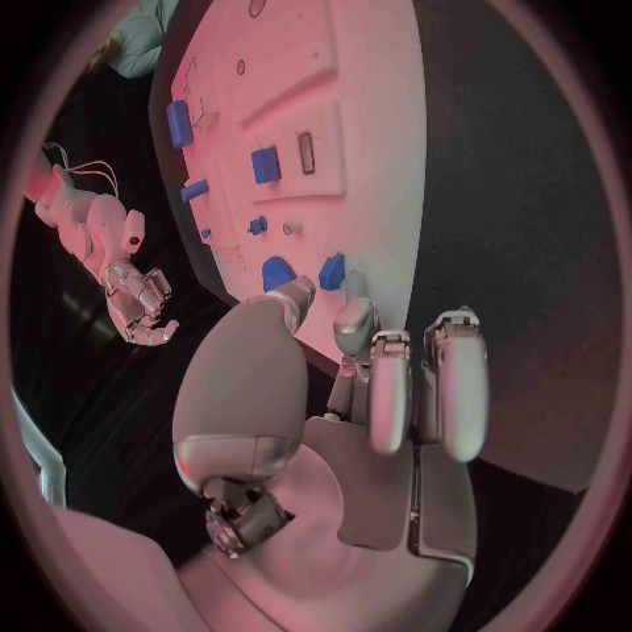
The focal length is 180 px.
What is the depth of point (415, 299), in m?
0.130
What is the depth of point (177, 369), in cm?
77.7
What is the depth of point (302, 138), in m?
0.104
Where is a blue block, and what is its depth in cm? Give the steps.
Pixel: (263, 161)
Edge pixels: (262, 148), (269, 181)
Span in pixels = sqrt((269 - 262)^2 + (181 - 148)^2) = 34 px
True span: about 2.2 cm
Depth = focal length * true span / span in pixels = 180 * 2.2 / 34 = 11.6 cm
